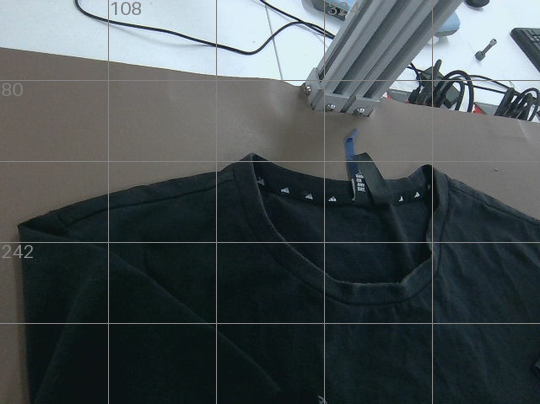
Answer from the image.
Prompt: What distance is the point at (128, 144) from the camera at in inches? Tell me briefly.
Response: Looks like 11.3 inches.

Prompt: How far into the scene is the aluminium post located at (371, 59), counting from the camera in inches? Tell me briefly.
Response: 12.4 inches.

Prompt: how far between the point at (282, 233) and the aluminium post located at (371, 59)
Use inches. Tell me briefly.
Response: Estimated: 6.2 inches.

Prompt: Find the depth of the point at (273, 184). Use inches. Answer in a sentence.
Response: Its depth is about 12.1 inches.

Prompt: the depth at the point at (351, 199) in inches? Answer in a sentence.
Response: The point at (351, 199) sits about 12.7 inches away.

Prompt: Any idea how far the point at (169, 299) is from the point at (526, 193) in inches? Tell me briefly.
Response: Straight line: 15.2 inches.

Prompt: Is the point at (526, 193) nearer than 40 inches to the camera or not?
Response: Yes.

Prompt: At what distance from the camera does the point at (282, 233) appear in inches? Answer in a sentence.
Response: The camera is 11.4 inches from the point at (282, 233).

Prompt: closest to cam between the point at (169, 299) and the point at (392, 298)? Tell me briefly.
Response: The point at (169, 299), by the look of it.

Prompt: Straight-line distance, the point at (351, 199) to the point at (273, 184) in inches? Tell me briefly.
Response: roughly 2.7 inches

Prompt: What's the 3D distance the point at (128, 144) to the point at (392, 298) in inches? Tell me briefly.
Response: Close to 8.9 inches.

